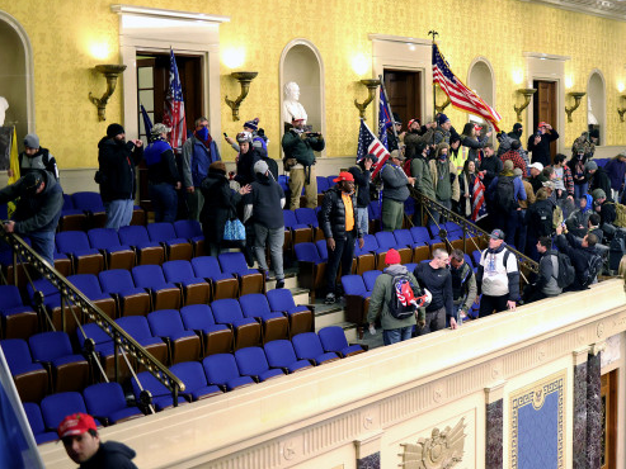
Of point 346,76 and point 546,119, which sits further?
point 546,119

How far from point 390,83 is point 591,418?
737cm

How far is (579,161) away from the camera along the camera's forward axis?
54.4 feet

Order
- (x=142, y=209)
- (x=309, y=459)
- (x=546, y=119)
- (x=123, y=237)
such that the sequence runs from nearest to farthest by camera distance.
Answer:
(x=309, y=459), (x=123, y=237), (x=142, y=209), (x=546, y=119)

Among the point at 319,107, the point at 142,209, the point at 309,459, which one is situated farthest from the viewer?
the point at 319,107

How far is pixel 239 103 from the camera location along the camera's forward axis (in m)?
14.9

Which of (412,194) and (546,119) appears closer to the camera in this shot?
(412,194)

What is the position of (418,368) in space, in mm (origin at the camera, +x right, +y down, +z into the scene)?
(1067, 1355, 10050)

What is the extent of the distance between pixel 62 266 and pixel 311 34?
24.5 feet

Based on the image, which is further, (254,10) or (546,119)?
(546,119)

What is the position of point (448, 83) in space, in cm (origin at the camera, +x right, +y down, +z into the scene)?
(226, -253, 1643)

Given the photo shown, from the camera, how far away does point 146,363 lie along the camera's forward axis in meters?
8.27

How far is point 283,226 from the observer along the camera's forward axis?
11456 millimetres

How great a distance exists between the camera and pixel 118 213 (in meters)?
11.2

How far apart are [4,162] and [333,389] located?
5664mm

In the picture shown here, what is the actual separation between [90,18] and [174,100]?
5.10 feet

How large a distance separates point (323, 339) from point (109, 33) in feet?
18.1

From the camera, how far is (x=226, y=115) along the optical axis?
15.0 metres

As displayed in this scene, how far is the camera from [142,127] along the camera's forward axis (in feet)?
47.4

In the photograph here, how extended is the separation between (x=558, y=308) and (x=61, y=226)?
620 cm

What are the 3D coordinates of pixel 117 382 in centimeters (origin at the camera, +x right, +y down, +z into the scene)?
(-162, 123, 837)

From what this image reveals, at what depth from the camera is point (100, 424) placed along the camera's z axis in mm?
7945

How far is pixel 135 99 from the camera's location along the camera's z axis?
13708mm
